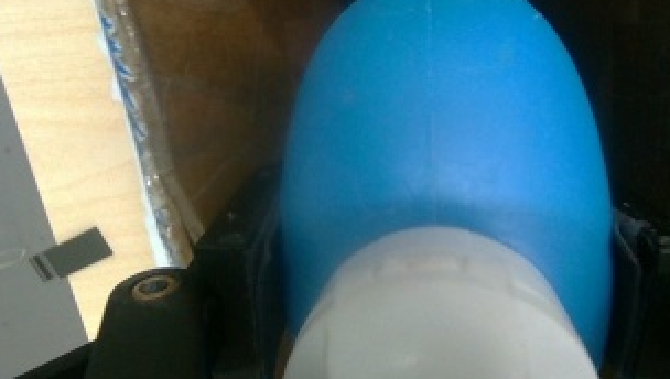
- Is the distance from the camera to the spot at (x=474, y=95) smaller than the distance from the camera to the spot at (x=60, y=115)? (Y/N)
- Y.
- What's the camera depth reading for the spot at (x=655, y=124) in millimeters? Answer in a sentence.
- The scene depth at the spot at (x=655, y=124) is 100 mm.
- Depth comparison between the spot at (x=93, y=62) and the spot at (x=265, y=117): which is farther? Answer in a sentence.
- Between the spot at (x=93, y=62) and the spot at (x=265, y=117), the object deeper in the scene is the spot at (x=93, y=62).
